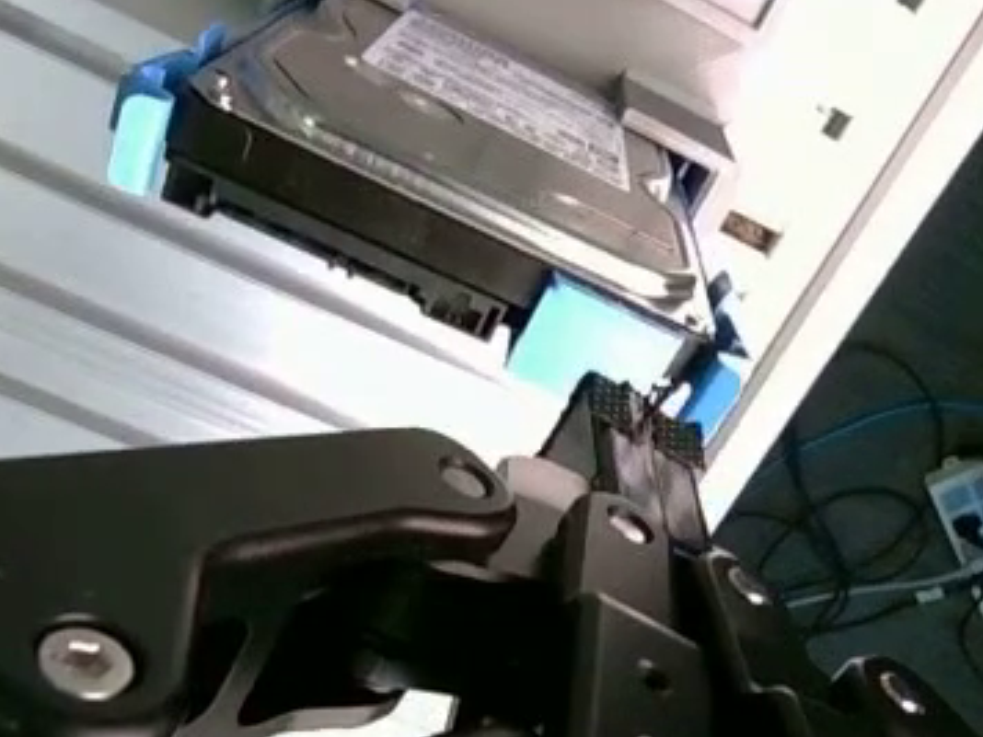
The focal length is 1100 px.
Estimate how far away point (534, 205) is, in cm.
19.5
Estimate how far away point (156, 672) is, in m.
0.073
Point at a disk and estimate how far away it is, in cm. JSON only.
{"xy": [468, 111], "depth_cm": 22.3}
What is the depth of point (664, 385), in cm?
19.8
